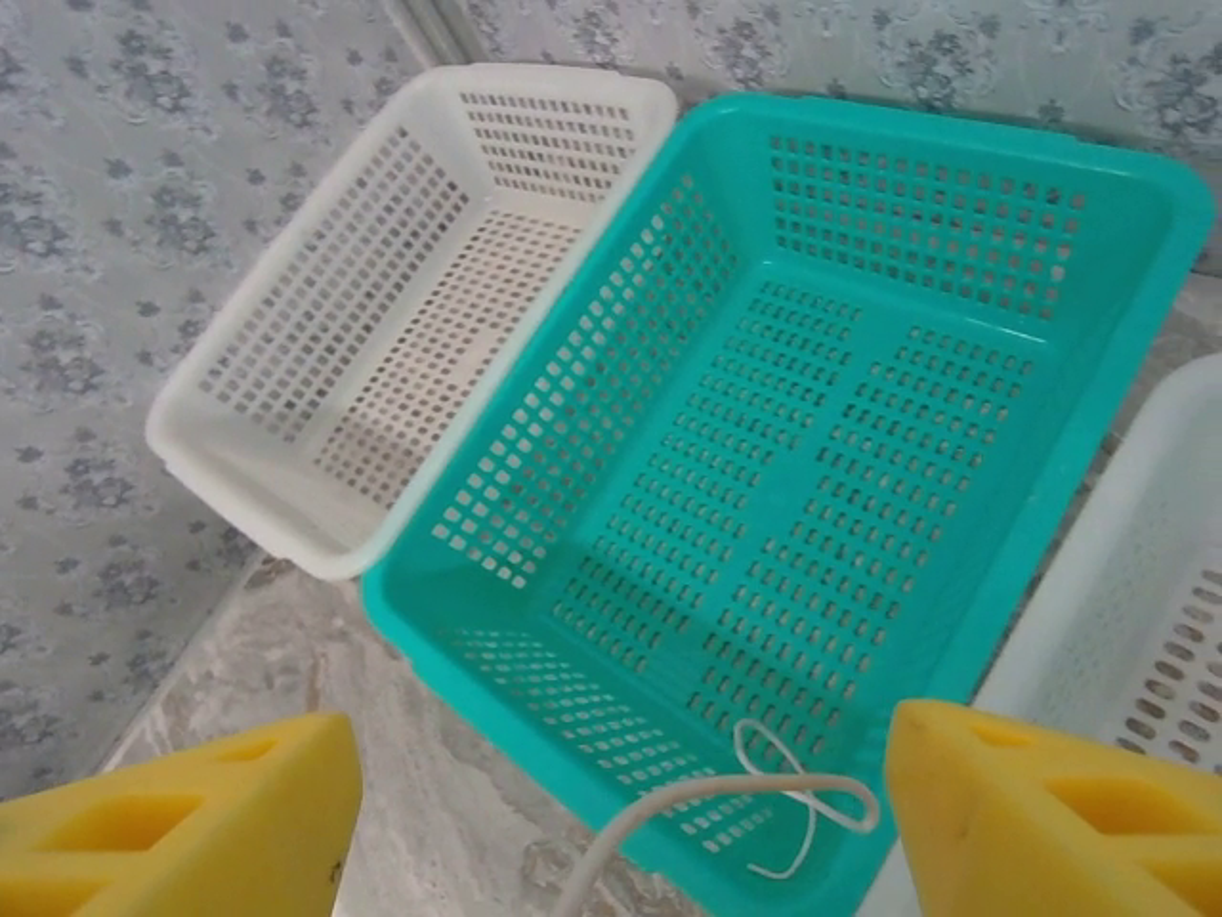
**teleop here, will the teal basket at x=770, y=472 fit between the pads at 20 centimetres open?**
no

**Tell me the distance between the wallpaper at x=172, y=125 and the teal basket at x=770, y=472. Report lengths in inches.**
16.8 inches

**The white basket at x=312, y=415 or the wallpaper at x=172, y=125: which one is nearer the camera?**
the wallpaper

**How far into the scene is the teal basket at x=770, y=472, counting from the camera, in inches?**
16.7 inches

